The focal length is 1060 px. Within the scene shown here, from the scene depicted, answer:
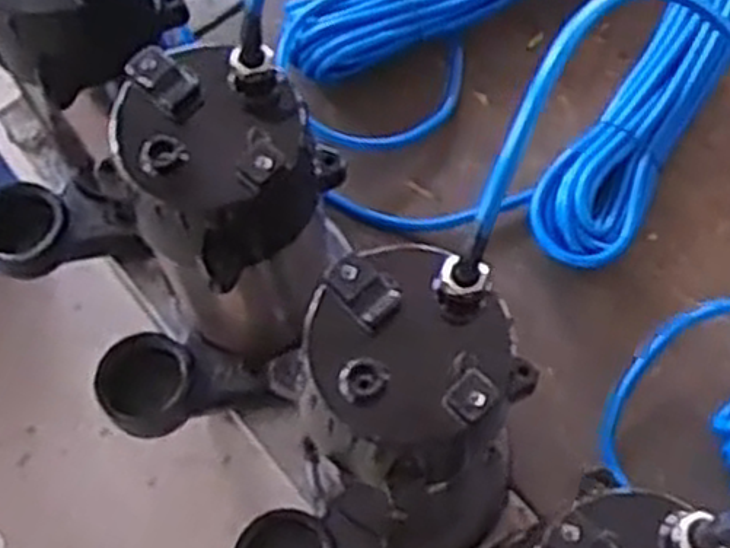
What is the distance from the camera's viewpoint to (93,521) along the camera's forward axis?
143.4 centimetres

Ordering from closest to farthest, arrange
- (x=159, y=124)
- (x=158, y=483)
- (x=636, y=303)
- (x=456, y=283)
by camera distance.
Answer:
(x=456, y=283) → (x=159, y=124) → (x=636, y=303) → (x=158, y=483)

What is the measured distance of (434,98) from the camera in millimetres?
744

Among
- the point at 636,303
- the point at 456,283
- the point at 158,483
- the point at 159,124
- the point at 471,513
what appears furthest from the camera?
the point at 158,483

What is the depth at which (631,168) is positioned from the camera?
67.5cm

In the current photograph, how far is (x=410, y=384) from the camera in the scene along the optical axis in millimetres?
424

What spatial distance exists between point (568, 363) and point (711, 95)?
21.8 cm

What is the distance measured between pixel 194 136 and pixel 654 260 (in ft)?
1.132

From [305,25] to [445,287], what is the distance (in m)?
0.355

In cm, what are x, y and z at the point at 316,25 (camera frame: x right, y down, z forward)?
(-3.3, -17.2, 72.5)

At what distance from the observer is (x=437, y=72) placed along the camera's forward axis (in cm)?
74.5

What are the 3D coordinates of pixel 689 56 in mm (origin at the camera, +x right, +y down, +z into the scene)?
(224, -150, 704)

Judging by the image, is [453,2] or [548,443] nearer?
[548,443]

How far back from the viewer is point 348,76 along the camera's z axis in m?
0.728

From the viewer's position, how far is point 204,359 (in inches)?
25.27

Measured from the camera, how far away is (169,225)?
48.0 centimetres

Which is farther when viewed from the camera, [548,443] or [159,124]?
[548,443]

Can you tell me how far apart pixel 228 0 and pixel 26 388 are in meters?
0.855

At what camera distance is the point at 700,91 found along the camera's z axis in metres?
0.706

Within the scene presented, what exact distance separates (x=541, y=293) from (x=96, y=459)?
0.935 m

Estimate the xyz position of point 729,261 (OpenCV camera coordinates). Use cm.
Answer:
(24.4, -0.8, 69.4)

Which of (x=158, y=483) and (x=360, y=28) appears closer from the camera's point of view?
(x=360, y=28)

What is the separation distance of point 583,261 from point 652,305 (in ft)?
0.218
